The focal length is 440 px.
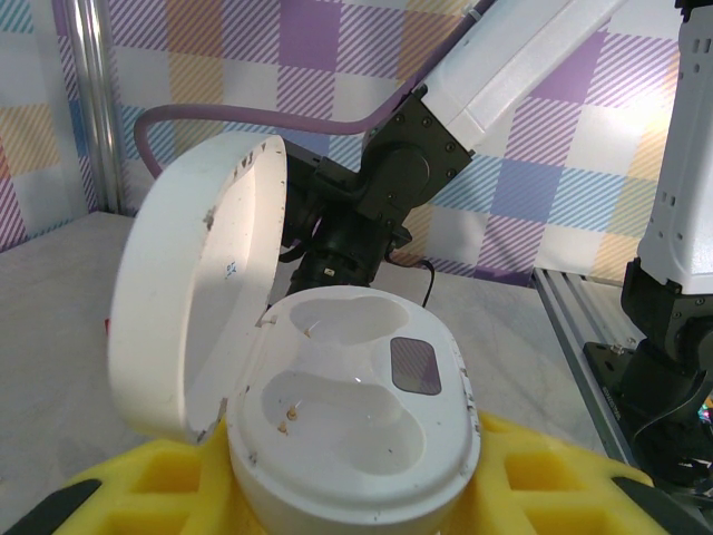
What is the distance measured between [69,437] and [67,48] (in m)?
0.595

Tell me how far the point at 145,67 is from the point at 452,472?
781mm

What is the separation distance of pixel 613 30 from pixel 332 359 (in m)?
0.674

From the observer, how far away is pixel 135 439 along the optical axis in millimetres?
327

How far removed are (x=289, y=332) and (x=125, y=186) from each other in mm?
799

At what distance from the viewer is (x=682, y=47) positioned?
11.65 inches

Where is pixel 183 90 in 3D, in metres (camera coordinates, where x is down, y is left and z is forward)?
(-0.281, 0.264, 0.686)

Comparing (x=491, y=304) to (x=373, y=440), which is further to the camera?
(x=491, y=304)

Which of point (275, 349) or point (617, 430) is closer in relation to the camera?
point (275, 349)

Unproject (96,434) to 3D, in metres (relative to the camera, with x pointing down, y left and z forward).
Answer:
(0.125, 0.192, 0.327)

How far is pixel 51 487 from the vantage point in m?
0.286

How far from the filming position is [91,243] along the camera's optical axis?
23.98 inches

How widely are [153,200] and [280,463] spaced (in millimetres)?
44

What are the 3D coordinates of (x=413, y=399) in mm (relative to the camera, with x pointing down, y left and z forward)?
(22, -11, 74)

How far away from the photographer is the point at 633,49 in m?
0.565

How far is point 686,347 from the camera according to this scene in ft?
1.112

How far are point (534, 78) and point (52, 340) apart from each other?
46.5cm

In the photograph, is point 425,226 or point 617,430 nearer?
point 617,430

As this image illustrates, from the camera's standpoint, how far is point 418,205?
298 mm

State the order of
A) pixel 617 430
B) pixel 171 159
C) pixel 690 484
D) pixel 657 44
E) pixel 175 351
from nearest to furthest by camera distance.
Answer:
pixel 175 351
pixel 690 484
pixel 617 430
pixel 657 44
pixel 171 159

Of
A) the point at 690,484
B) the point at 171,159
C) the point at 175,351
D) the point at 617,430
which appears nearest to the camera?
the point at 175,351

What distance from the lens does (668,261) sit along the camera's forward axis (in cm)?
33.2

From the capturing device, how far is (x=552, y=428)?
38.6cm
